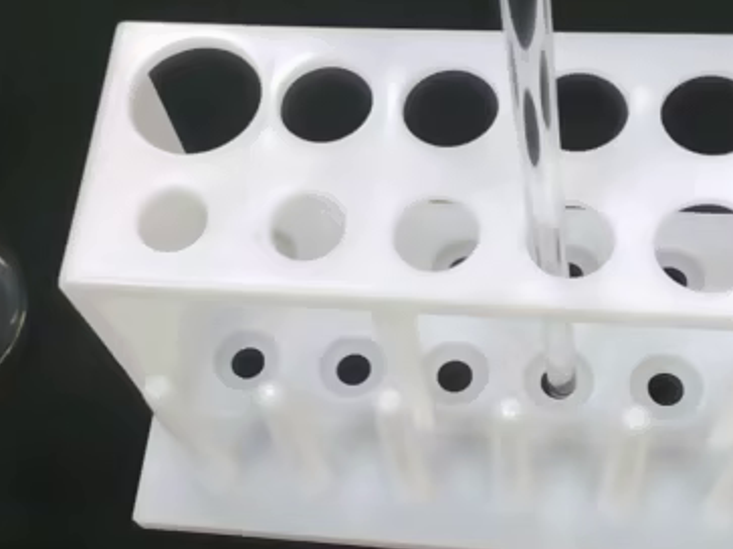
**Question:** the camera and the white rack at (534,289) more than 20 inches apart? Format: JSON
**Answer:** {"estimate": false}

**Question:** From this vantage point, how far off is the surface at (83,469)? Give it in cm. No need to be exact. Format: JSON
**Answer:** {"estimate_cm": 34}

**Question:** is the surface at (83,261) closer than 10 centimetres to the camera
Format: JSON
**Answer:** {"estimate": false}

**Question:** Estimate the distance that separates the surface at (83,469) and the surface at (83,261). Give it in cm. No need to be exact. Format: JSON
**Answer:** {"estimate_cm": 9}

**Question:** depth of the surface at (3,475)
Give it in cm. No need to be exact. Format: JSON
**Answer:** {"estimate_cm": 34}

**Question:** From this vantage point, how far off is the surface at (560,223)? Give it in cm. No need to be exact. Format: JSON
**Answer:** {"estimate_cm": 25}

